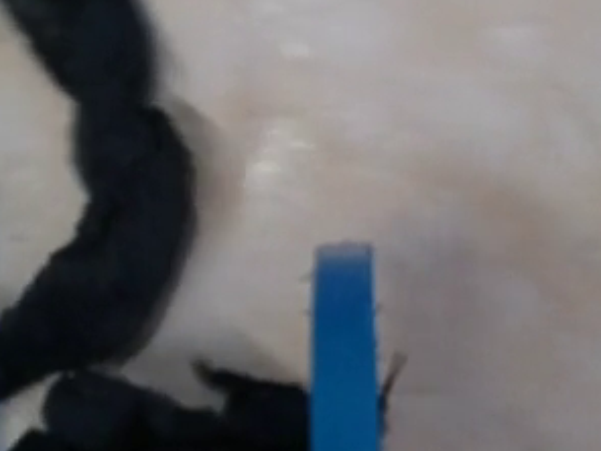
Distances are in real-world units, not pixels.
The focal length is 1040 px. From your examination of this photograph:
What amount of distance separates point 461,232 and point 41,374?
8.7cm

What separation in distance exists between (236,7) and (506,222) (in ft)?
0.231

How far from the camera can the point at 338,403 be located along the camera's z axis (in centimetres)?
11.8

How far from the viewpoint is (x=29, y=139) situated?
0.207m

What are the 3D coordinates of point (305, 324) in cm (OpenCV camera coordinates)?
(0.1, 1.9, 20.1)

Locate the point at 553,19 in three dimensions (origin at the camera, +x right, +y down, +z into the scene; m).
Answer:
(0.053, -0.043, 0.212)

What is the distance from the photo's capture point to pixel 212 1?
212mm

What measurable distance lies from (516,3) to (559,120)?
0.027m

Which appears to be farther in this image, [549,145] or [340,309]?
[549,145]

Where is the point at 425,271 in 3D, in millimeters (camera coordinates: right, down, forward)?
(25, 9, 203)

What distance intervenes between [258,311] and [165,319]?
0.060ft

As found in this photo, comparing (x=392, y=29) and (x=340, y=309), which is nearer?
(x=340, y=309)

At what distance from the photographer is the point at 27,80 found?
20.9cm

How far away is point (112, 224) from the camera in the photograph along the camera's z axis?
0.200m

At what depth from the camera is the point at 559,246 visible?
20.4cm

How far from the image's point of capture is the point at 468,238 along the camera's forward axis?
0.204m

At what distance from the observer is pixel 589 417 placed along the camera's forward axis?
0.198 meters

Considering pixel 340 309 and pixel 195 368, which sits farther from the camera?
pixel 195 368

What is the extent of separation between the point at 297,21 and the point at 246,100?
0.020 m

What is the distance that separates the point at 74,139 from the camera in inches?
8.14
